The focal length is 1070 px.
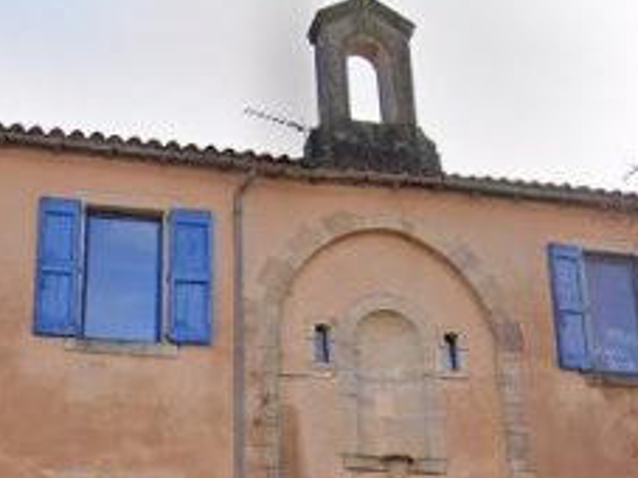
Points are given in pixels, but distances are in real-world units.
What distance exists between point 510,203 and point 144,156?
431 centimetres

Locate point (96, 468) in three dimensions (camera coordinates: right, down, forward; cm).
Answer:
(-215, 222, 1008)

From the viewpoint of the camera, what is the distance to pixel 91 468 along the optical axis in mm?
10057

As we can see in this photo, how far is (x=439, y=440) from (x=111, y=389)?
11.5ft

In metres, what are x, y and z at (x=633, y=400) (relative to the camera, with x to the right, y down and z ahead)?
(3.45, 1.81, 12.03)

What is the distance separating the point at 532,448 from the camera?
1143 cm

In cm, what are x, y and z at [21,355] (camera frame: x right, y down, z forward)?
(-295, 116, 1031)

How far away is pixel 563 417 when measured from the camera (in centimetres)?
1171

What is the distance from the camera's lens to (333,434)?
36.2 feet

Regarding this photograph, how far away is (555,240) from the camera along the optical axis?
41.7 ft

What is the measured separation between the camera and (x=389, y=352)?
11688 mm

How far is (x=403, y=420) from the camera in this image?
37.1ft

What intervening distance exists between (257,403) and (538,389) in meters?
3.14

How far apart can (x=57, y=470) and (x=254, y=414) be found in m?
2.06

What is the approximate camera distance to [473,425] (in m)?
11.5

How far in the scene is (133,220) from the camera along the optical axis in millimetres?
11525

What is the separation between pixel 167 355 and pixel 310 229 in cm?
225

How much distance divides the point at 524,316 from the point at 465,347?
807 millimetres

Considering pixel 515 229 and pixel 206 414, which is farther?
pixel 515 229
